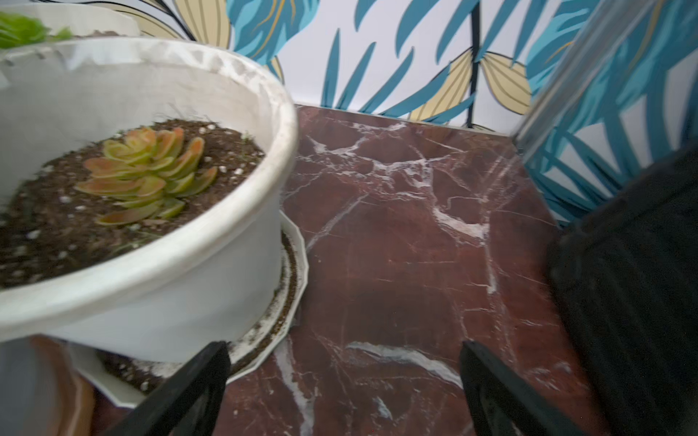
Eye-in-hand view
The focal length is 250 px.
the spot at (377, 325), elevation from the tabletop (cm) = 0
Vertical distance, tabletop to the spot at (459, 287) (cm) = 0
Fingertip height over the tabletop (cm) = 10
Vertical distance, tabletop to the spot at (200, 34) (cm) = 6
